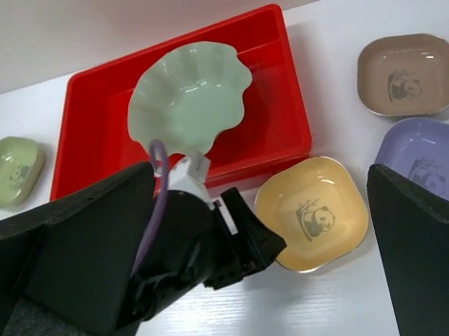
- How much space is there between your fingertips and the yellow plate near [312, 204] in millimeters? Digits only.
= 410
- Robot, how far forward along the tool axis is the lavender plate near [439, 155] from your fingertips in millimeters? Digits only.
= 221
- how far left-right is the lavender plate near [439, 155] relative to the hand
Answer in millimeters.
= right: 236
